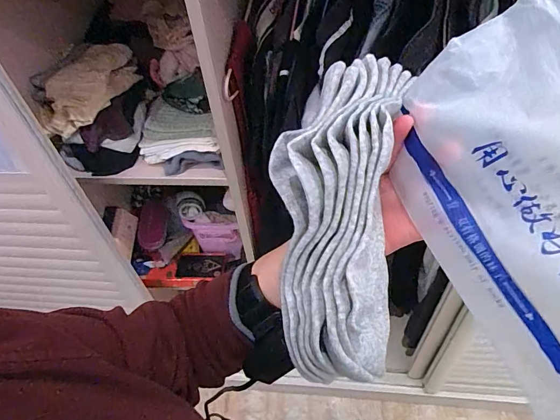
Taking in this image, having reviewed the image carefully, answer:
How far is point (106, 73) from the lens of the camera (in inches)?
30.32

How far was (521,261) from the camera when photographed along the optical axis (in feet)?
0.711

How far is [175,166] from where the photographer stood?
0.740 meters

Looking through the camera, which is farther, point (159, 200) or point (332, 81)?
point (159, 200)

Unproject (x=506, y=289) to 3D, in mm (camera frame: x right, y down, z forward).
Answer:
(133, 47, 224)

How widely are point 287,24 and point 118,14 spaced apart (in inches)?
18.65

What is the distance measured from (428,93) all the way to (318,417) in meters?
1.274

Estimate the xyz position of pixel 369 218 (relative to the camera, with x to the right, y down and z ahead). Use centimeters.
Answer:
(5.4, 0.5, 22.9)

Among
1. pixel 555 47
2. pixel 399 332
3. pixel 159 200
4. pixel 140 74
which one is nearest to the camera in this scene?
pixel 555 47

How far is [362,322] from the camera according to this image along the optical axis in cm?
25.5

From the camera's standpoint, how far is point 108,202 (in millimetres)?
988

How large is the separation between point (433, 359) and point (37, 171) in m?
1.057

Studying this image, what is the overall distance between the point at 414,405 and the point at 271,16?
1250mm

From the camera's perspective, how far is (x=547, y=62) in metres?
0.220

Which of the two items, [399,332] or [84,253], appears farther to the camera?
[399,332]

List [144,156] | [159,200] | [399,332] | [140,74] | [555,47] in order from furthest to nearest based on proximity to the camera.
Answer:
[399,332] → [159,200] → [140,74] → [144,156] → [555,47]

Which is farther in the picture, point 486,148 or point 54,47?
point 54,47

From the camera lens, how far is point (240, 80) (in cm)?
65.7

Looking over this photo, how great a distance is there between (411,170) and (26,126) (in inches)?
22.35

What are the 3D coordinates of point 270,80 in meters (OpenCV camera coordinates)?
(-0.016, -0.224, 0.660)

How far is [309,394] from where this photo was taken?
52.27 inches

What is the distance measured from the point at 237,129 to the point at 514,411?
123.9 centimetres

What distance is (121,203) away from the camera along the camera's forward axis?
3.279 feet
